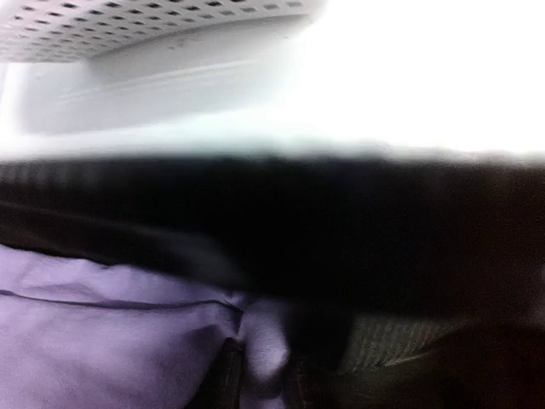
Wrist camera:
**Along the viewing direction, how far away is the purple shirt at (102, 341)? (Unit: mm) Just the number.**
127

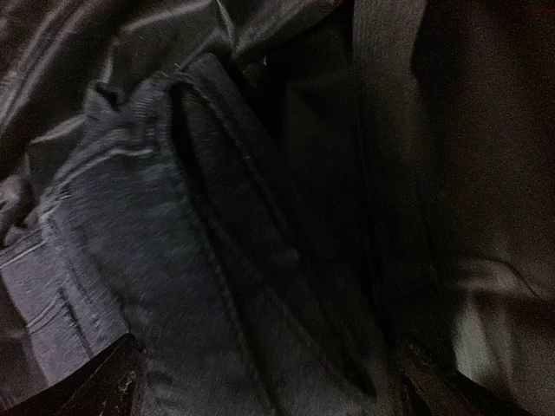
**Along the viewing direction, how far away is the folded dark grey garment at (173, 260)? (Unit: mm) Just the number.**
88

